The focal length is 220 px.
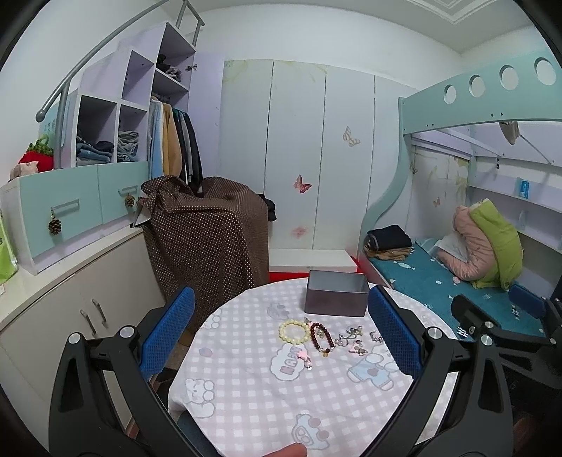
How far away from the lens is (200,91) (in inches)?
49.43

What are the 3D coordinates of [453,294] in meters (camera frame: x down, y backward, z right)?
(0.391, -0.896, 0.985)

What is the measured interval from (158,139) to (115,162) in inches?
11.62

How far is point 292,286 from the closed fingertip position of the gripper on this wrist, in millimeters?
467

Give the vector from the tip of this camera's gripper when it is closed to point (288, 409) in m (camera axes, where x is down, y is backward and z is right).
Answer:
(0.230, -0.098, 0.011)

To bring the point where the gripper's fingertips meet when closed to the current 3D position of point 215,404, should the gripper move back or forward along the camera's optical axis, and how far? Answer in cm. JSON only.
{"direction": "forward", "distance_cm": 9.4}

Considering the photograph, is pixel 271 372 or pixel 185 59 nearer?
pixel 271 372

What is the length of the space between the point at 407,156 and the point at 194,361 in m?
1.794

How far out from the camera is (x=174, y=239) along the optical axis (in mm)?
857

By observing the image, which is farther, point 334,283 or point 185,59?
point 185,59

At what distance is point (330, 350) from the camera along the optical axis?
34.9cm

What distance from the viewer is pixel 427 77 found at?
4.087 ft

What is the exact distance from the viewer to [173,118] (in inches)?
39.53

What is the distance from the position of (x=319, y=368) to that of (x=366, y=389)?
0.304ft

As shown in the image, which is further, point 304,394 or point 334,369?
point 334,369

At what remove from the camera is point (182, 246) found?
2.832ft

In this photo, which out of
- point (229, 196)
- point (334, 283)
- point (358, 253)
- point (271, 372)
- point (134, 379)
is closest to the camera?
point (134, 379)

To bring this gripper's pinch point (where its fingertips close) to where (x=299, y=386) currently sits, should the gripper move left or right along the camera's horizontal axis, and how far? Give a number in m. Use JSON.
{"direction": "right", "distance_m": 0.028}

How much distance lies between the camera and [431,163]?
4.761ft

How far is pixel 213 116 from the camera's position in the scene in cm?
133.9

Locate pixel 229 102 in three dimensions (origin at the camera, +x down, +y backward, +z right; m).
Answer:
(-0.903, -1.359, -0.379)

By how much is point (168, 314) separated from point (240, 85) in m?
1.661

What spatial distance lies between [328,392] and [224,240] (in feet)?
2.213

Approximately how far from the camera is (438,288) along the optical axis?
3.230 ft

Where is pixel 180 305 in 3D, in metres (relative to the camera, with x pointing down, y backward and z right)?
(0.038, -0.092, -0.049)

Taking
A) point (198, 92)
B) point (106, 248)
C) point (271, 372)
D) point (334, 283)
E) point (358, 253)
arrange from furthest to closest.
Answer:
point (358, 253)
point (198, 92)
point (106, 248)
point (334, 283)
point (271, 372)

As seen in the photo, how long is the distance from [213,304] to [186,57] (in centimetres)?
172.1
